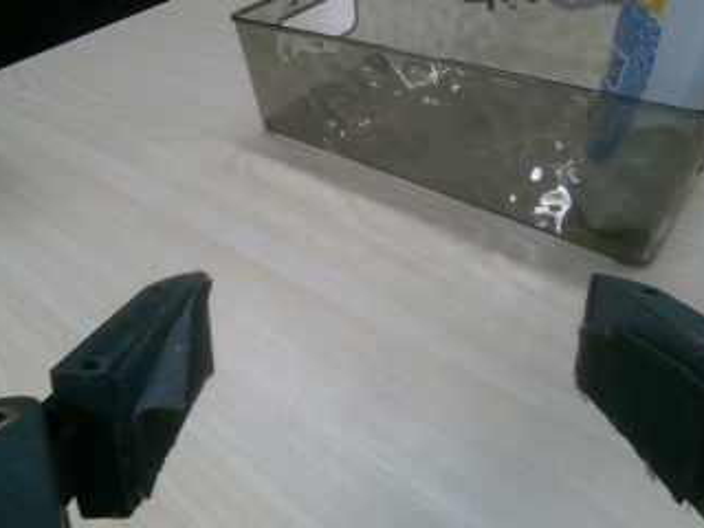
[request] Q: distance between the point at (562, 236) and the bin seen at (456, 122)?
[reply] 7.4 cm
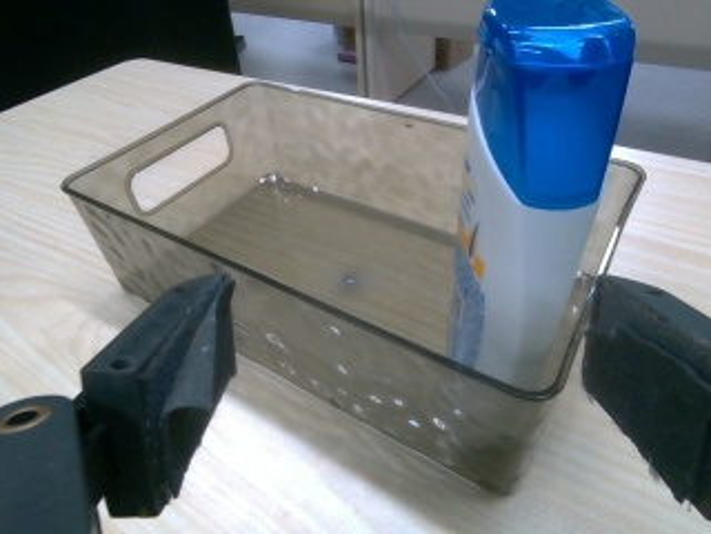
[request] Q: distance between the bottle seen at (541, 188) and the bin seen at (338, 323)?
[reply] 8.8 cm
